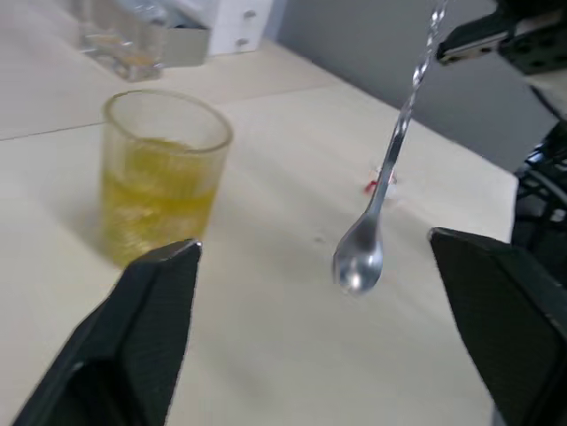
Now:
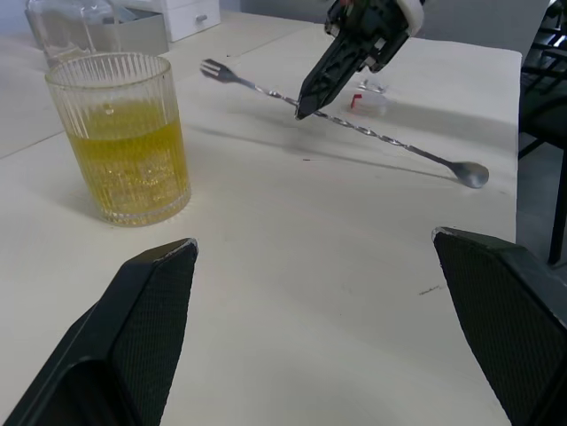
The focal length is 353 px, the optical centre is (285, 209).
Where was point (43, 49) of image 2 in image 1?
[80, 21]
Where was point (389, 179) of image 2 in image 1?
[390, 286]
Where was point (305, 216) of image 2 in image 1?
[308, 306]
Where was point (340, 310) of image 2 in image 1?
out of view
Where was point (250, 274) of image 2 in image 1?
[246, 365]
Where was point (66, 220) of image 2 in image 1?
[61, 237]
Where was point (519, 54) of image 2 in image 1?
[514, 179]
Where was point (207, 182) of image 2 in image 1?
[218, 235]
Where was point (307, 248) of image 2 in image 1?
[306, 347]
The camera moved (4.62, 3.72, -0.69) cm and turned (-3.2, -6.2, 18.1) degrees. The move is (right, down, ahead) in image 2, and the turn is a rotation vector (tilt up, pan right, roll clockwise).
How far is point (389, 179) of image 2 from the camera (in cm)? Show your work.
Match in image 1: (390, 286)
Lens distortion: small
Corrected for the turn = (390, 286) rotated by (3.2, 6.2, -18.1) degrees = (448, 225)
Disparity in x = 448 - 389 = 59 px
Pixels from centre = 448 - 285 = 163 px
Depth = (focal length * move right - pixels from centre * move ahead) / disparity = (353 * 4.62 - 163 * (-0.69)) / 59 = (1630.86 - (-112.47)) / 59 = 1743.33 / 59 = 29.5 cm
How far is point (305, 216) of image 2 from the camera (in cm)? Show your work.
Match in image 1: (308, 306)
Lens distortion: small
Corrected for the turn = (308, 306) rotated by (3.2, 6.2, -18.1) degrees = (372, 269)
Disparity in x = 372 - 305 = 67 px
Pixels from centre = 372 - 285 = 87 px
Depth = (focal length * move right - pixels from centre * move ahead) / disparity = (353 * 4.62 - 87 * (-0.69)) / 67 = (1630.86 - (-60.03)) / 67 = 1690.89 / 67 = 25.2 cm
